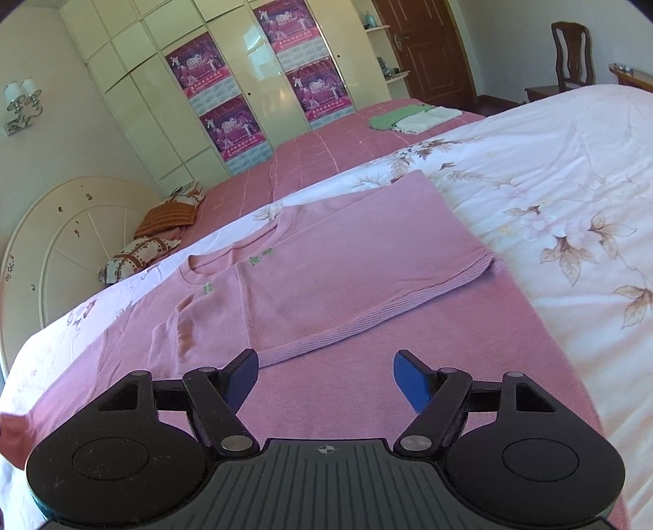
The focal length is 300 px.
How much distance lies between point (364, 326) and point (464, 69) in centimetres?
354.4

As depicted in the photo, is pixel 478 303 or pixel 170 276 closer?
pixel 478 303

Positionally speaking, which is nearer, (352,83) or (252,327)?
(252,327)

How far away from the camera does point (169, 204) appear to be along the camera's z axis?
5.491ft

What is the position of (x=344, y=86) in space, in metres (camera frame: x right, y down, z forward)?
(0.141, -1.594, 2.106)

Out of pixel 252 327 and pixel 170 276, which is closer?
pixel 252 327

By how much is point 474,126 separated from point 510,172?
17.2cm

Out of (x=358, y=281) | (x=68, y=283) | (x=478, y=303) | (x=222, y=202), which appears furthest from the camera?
(x=222, y=202)

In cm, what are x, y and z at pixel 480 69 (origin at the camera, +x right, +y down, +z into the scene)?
(168.8, -234.2, 241.5)

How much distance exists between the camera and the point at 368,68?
203.2 centimetres

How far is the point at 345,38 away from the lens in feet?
6.028

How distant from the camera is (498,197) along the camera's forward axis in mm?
284

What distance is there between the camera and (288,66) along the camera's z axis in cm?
192.6

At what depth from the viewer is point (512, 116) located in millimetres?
395

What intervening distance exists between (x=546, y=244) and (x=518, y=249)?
0.029 m

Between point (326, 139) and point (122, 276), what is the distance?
1.258 metres

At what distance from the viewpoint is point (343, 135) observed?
1.501 metres

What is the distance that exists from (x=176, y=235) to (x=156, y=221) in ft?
0.657

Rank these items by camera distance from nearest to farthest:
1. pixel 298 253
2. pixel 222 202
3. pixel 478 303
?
1. pixel 478 303
2. pixel 298 253
3. pixel 222 202

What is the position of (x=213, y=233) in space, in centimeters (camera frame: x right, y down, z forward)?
(-19.5, -8.4, 49.4)

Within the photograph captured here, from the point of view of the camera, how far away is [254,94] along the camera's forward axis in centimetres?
202.0

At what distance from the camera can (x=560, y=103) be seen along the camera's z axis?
0.364 meters

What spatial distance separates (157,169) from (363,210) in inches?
98.64
